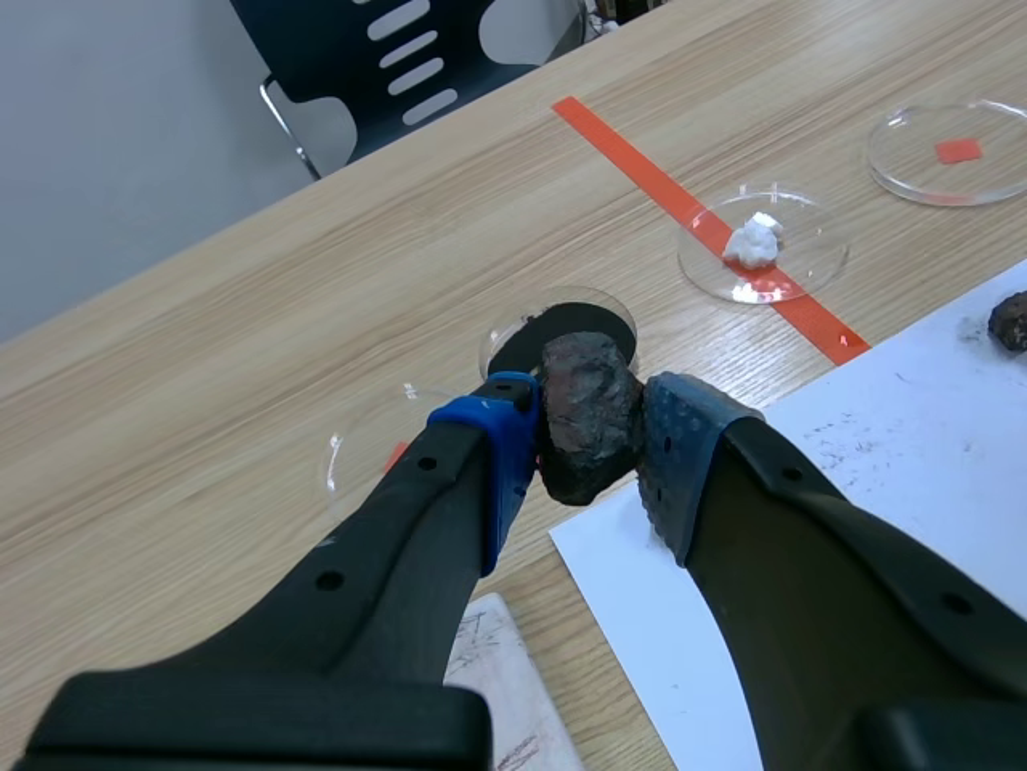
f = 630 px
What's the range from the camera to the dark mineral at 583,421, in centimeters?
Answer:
12.1 centimeters
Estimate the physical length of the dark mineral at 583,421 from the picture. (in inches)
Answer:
1.4 inches
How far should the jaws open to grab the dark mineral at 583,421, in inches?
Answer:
0.8 inches
